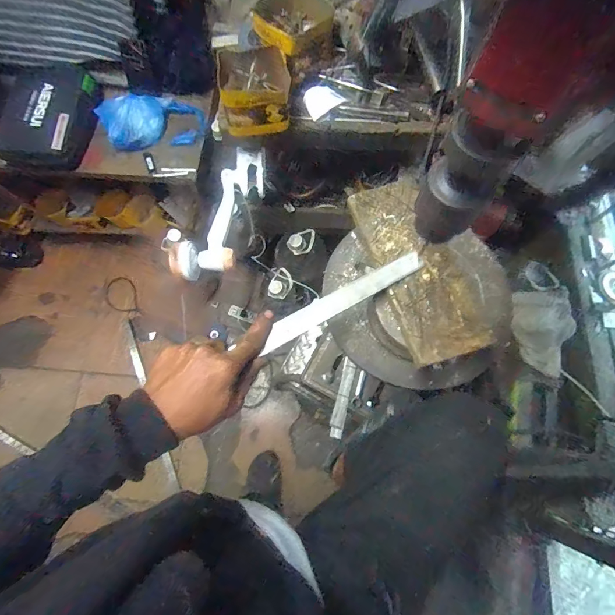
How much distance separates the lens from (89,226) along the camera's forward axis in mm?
1309

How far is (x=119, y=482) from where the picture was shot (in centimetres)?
32.9

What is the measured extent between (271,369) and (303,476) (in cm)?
38.4

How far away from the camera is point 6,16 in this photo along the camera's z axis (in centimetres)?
109.0

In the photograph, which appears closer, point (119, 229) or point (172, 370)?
point (172, 370)

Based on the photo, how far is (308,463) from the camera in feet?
4.188

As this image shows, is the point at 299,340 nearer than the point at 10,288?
Yes

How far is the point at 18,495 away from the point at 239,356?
20.2 centimetres

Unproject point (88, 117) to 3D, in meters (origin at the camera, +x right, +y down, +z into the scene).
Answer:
(-0.656, -0.570, 1.093)

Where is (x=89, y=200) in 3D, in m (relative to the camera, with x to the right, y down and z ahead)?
(-0.741, -0.363, 1.238)

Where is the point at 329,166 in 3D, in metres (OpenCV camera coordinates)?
(0.064, -0.401, 1.035)

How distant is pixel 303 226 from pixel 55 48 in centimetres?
99.0

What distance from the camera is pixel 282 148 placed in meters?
1.018

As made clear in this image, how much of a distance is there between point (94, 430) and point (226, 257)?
1.586 ft

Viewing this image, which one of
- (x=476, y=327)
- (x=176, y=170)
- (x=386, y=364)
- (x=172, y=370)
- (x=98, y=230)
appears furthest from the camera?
(x=98, y=230)

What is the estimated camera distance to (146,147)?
3.531 ft

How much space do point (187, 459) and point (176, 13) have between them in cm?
145.0

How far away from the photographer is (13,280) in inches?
52.06

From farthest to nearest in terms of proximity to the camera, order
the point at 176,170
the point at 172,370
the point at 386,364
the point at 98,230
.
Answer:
the point at 98,230
the point at 176,170
the point at 386,364
the point at 172,370

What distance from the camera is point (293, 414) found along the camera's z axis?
1314 millimetres

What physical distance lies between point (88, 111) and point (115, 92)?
9.9cm

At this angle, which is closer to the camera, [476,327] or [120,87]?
[476,327]

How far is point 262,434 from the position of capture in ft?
4.261
